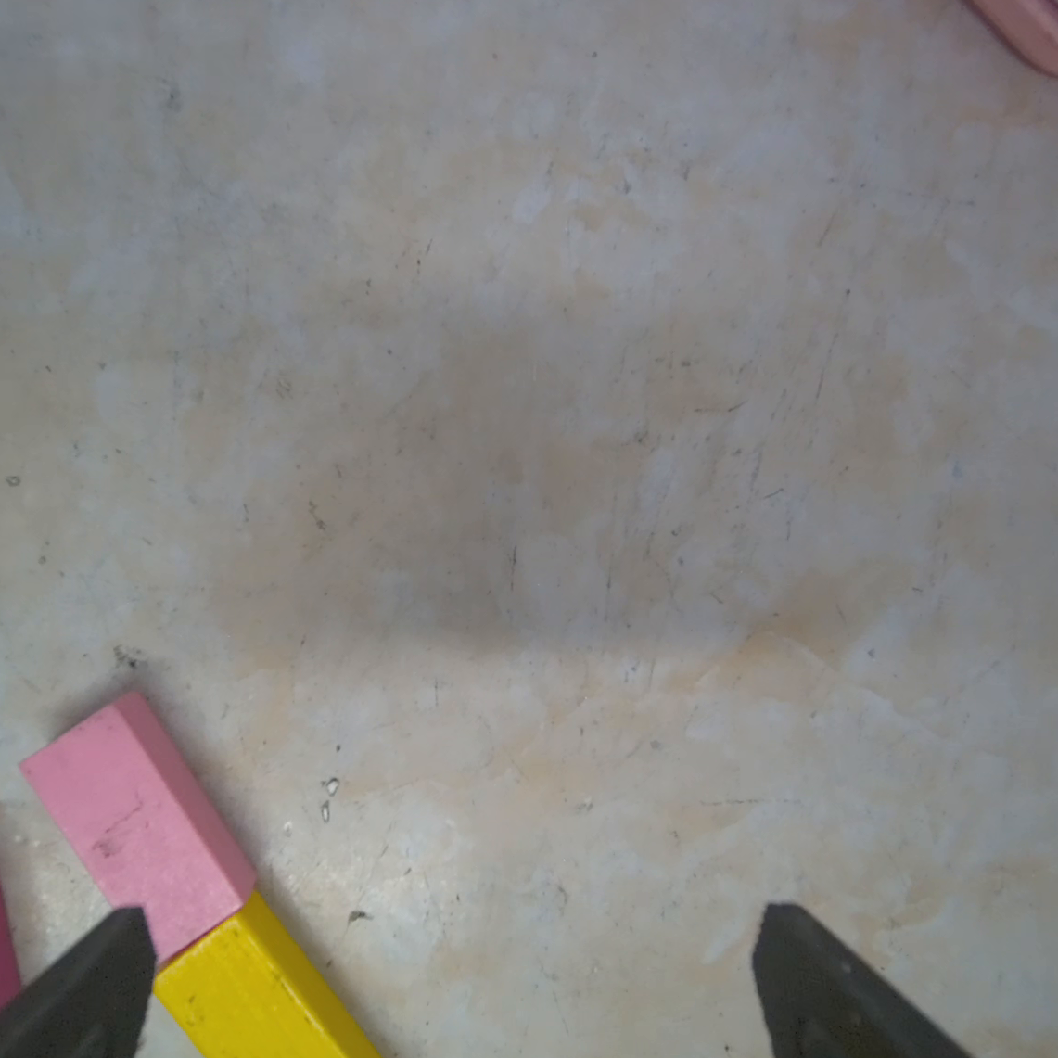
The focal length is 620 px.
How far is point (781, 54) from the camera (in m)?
0.177
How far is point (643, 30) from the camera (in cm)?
17.3
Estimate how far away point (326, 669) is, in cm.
17.2
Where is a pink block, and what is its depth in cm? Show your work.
Position in the image: (110, 777)
Opposite edges: (77, 725), (211, 929)
Apparent size = √((211 - 77)² + (929 - 725)²) = 244 px
Physical size ≈ 5.8 cm
Distance from the camera = focal length × physical size / apparent size = 620 × 5.8 / 244 = 14.7 cm
